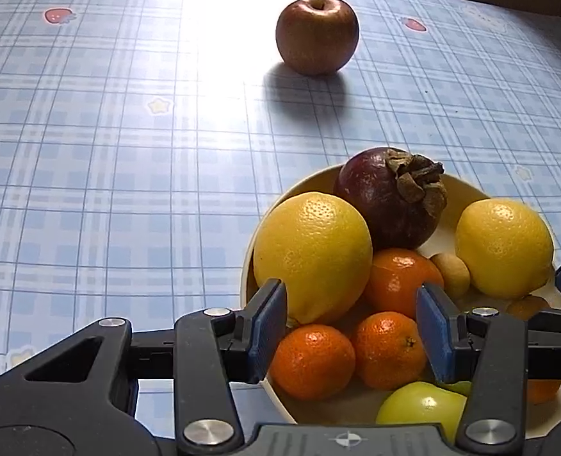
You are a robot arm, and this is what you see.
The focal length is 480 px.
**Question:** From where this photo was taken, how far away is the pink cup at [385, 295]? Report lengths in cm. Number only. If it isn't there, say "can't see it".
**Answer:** can't see it

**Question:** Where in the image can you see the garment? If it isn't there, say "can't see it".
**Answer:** can't see it

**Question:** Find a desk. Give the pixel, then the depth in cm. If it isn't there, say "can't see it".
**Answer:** [40, 102], 29 centimeters

